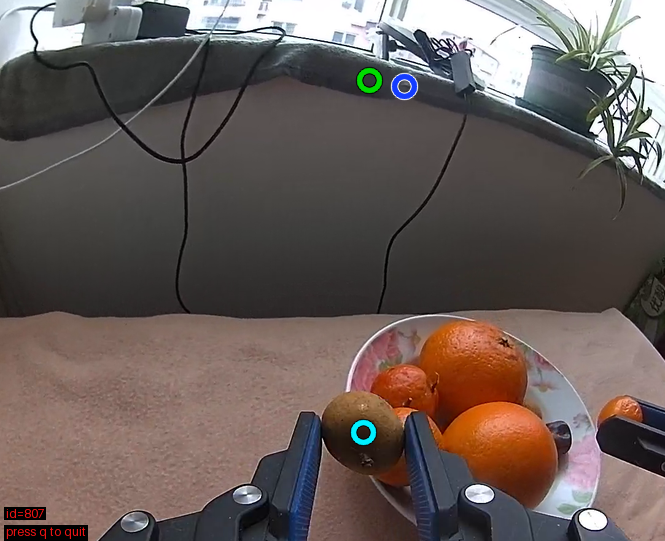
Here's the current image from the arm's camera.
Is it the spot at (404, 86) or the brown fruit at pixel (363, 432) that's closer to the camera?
brown fruit at pixel (363, 432)
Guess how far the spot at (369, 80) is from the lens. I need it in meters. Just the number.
0.333
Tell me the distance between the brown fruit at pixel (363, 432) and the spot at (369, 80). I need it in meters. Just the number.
0.327
